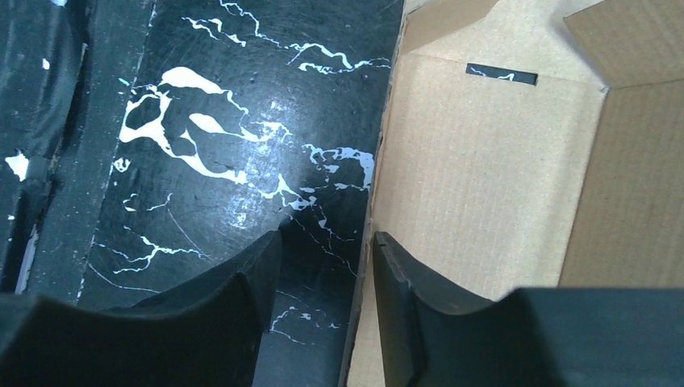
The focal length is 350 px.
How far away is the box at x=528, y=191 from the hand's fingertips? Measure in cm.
9.1
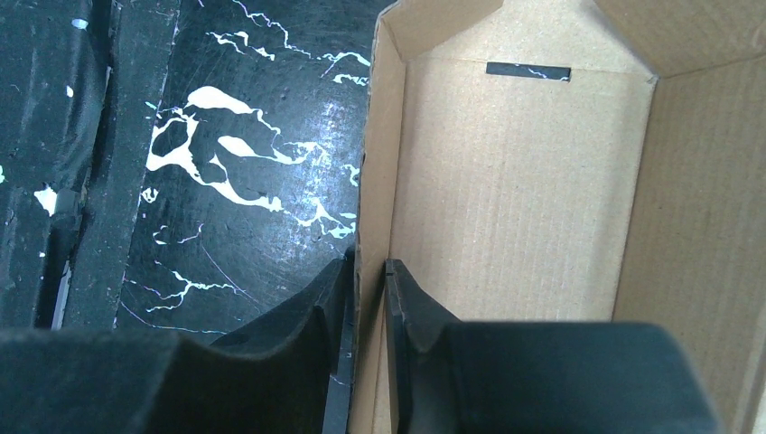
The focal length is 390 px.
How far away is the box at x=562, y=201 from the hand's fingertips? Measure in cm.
7.8
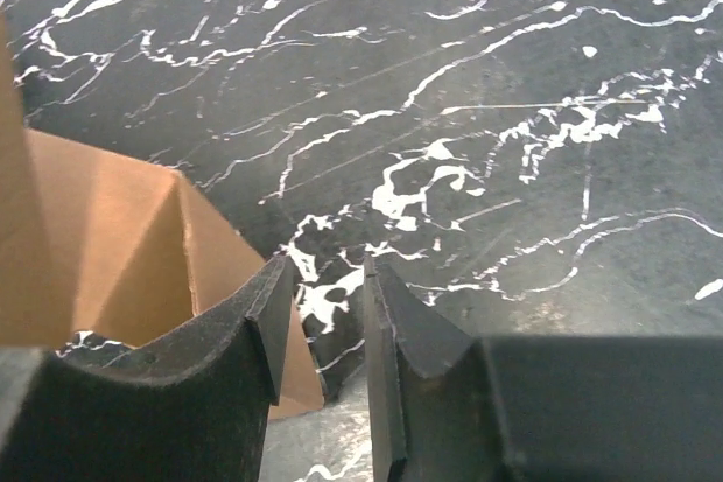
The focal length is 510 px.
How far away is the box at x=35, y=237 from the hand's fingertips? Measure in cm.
7.4
